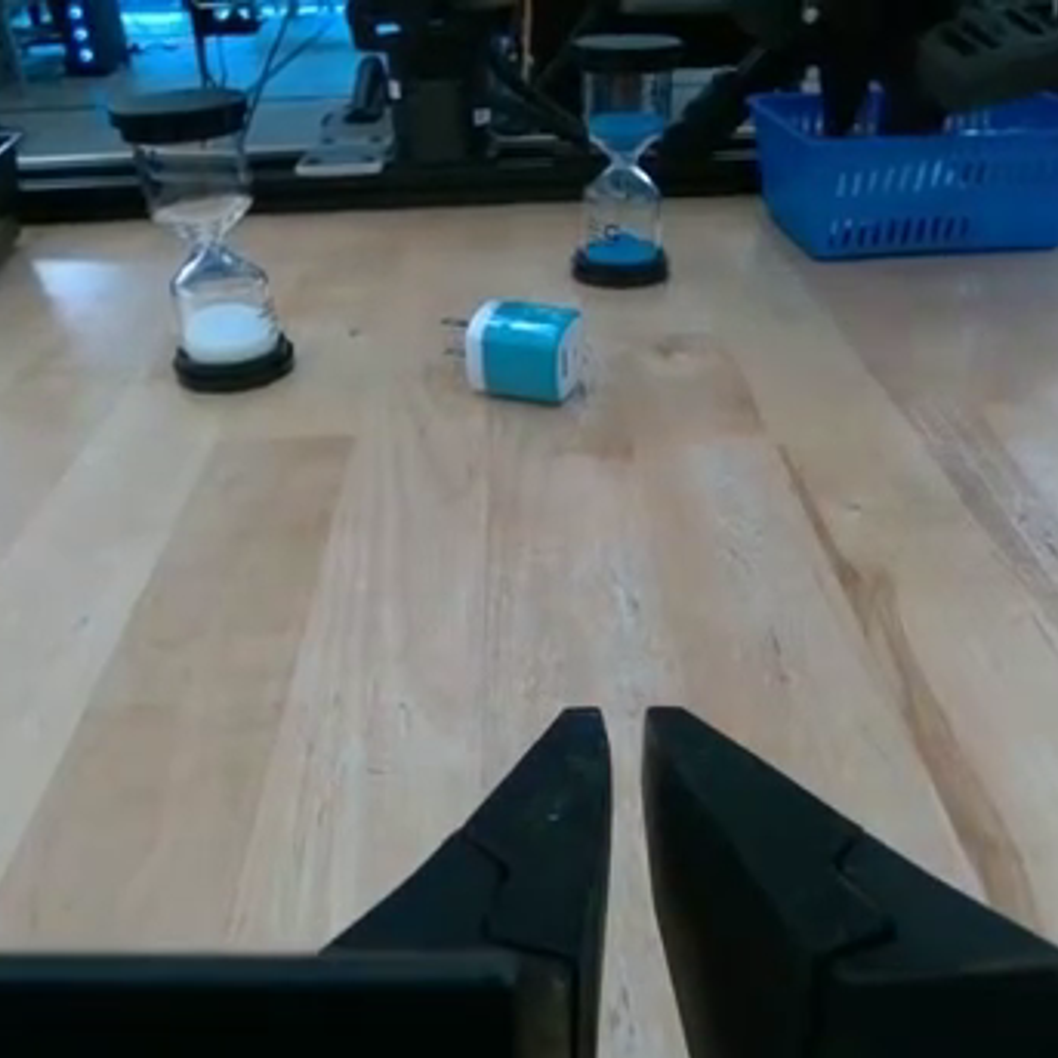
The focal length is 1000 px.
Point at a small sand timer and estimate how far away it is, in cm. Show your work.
Location: (183, 124)
Endpoints: (175, 90), (231, 391)
Size in the image = √((231 - 175)² + (391 - 90)²) = 306 px
Real size ≈ 10.3 cm
Distance from the camera = focal length × real size / size in the image = 1000 × 10.3 / 306 = 33.7 cm
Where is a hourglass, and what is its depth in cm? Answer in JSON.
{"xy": [627, 63], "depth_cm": 41.5}
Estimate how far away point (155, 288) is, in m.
0.472
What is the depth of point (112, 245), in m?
0.529
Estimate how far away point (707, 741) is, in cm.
9.5
